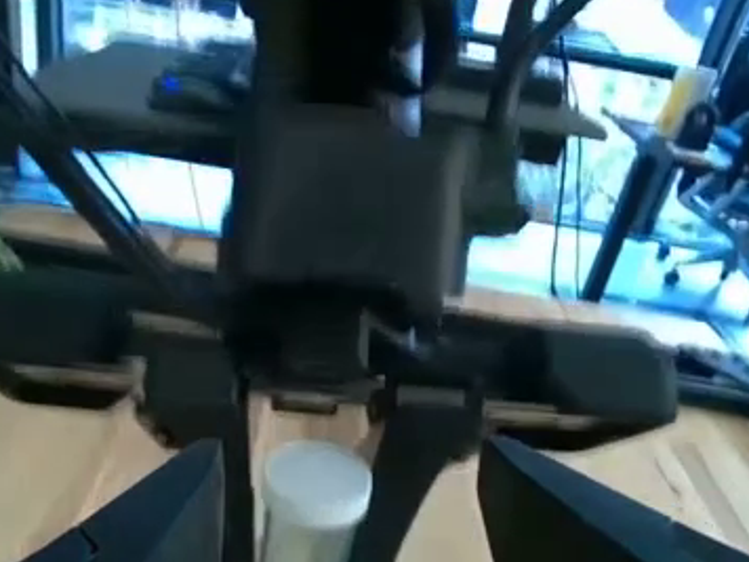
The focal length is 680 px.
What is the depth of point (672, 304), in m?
2.975
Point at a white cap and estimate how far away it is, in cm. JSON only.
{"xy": [318, 476], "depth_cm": 16.3}
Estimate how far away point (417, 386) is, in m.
0.183
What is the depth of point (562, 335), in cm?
19.0
